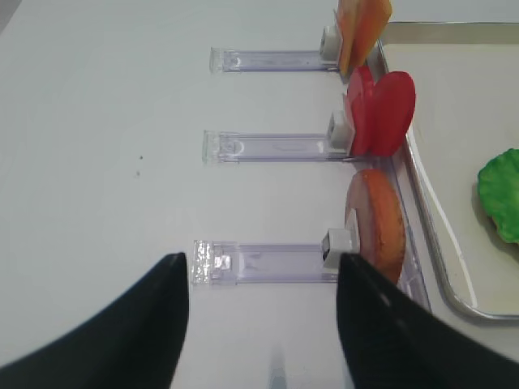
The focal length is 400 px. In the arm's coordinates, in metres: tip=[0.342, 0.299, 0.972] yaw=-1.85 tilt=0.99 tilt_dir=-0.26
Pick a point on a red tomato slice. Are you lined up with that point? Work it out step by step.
Red tomato slice: at (395, 93)
Where the gripper would land if it went straight down: (269, 377)
Offset right in the picture ≈ 0.110 m
Offset up in the picture ≈ 0.201 m
Picture right, in the arm's axes = (cos(yaw), sin(yaw)) = (cos(-1.85), sin(-1.85)) = (-0.276, -0.961)
Picture up, in the arm's axes = (-sin(yaw), cos(yaw)) = (0.961, -0.276)
Move = offset right * picture right + offset up * picture up = 0.110 * (-0.276, -0.961) + 0.201 * (0.961, -0.276) = (0.163, -0.161) m
Target = tip + move = (0.342, 0.299) + (0.163, -0.161) = (0.505, 0.138) m
Distance to move = sqrt(0.163^2 + (-0.161)^2) = 0.229 m
Lined up (within 0.02 m)? 0.229 >= 0.02, so no
